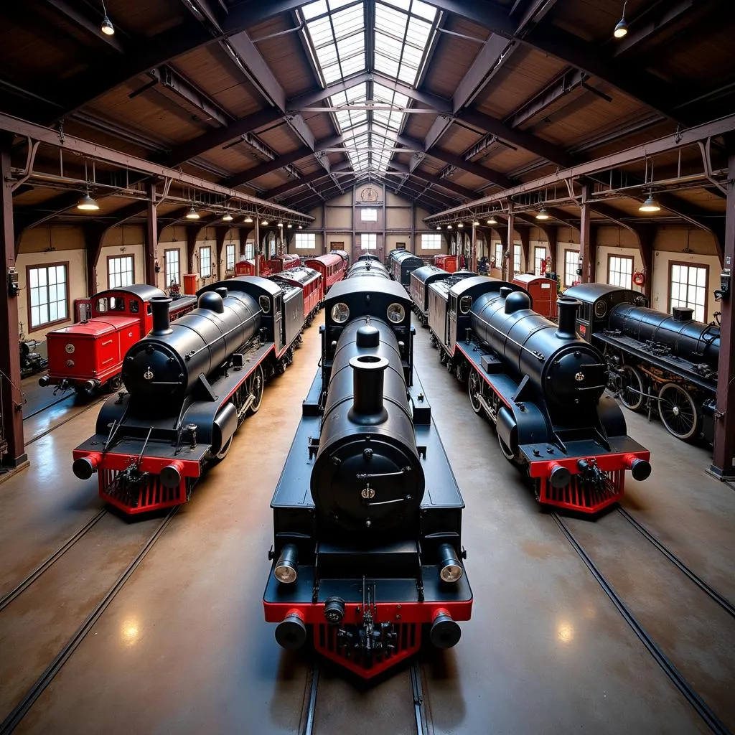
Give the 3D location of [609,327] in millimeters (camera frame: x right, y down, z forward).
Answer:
(6080, -1003, 13273)

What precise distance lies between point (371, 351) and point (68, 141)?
7.38m

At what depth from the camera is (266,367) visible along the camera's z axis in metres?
14.4

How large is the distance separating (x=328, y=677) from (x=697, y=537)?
17.1 ft

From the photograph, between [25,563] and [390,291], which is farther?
[390,291]

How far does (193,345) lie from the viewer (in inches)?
331

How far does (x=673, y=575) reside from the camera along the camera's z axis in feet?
20.1

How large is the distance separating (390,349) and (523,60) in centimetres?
797

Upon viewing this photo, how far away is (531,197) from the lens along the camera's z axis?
20.8 meters

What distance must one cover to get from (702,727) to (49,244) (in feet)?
58.8

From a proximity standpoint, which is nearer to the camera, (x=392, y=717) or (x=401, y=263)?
(x=392, y=717)

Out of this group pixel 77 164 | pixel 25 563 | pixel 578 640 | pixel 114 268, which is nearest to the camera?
pixel 578 640

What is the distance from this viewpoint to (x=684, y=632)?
205 inches

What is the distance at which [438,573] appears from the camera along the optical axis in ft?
15.9

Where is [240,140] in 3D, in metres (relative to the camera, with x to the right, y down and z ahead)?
(-4.04, -7.21, 16.73)

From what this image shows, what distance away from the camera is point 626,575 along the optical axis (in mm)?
6121

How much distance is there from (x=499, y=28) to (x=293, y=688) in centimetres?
1037

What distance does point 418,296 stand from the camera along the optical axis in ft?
76.9

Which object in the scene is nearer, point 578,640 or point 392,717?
point 392,717

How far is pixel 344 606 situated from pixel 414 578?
716 millimetres

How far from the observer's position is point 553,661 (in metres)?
4.82

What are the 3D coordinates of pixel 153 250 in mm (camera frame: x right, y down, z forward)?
(-5930, -3228, 14594)

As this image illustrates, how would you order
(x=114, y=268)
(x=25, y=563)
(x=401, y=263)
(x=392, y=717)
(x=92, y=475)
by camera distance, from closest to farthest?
(x=392, y=717)
(x=25, y=563)
(x=92, y=475)
(x=114, y=268)
(x=401, y=263)
